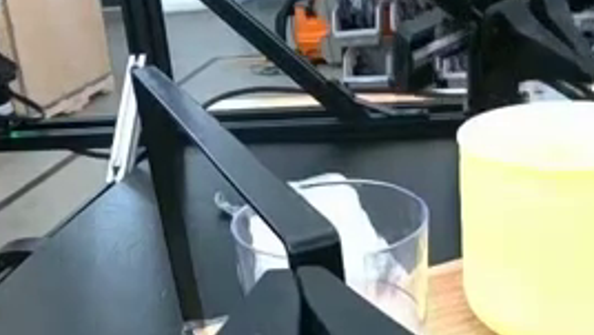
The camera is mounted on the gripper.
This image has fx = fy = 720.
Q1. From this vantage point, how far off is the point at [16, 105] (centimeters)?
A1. ~86.7 cm

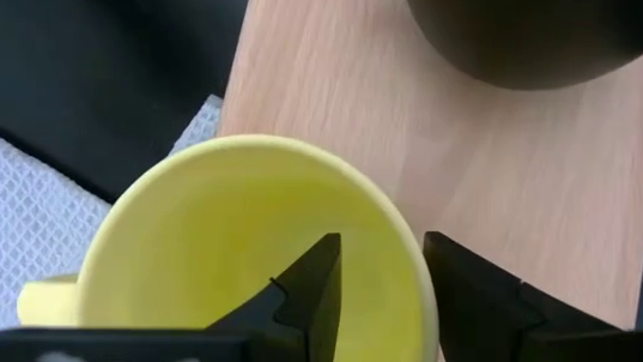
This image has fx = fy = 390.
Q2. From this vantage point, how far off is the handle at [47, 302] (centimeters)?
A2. ~11.4 cm

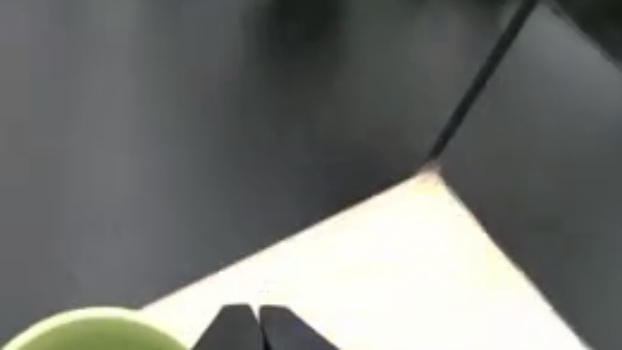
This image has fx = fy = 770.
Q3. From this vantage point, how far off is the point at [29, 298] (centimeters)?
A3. ~40.1 cm

